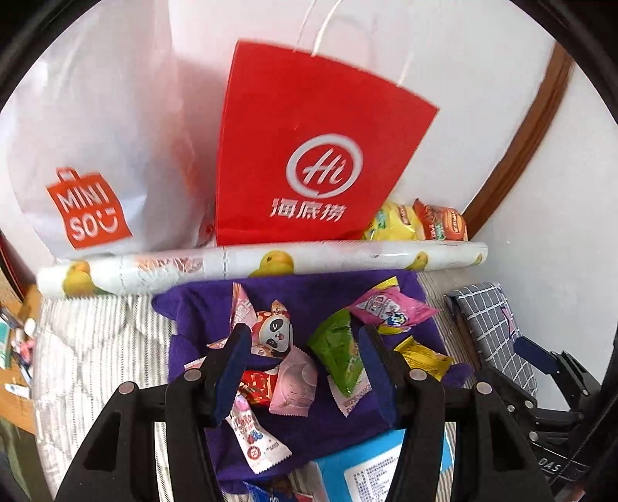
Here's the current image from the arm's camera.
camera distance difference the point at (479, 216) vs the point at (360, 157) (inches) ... 13.1
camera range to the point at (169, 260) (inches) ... 8.9
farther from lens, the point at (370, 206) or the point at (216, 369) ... point at (370, 206)
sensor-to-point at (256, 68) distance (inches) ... 5.3
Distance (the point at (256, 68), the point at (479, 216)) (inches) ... 28.2
